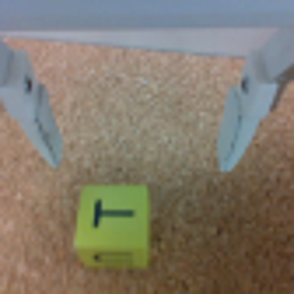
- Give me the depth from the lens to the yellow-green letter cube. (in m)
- around 0.180 m
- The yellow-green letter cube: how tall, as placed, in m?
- around 0.035 m
